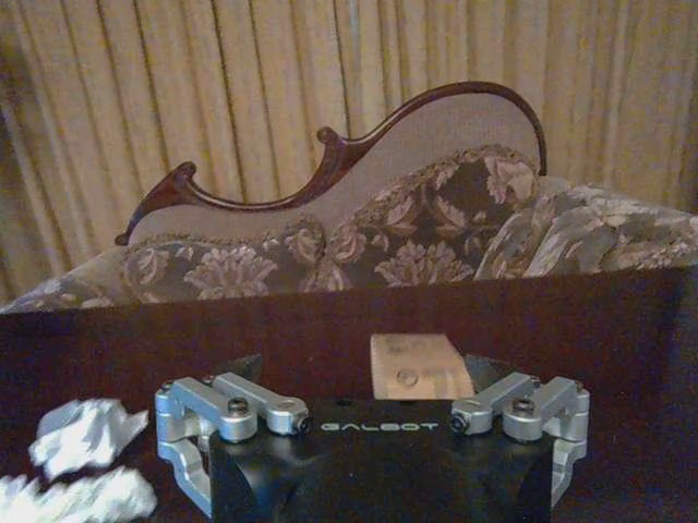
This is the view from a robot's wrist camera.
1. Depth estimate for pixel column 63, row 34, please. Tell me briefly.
Approximately 1.97 metres.
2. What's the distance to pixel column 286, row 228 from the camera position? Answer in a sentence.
Its depth is about 1.52 metres.
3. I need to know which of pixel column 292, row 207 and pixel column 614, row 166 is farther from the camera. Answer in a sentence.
Pixel column 614, row 166 is more distant.
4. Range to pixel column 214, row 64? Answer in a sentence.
I'd say 1.99 metres.
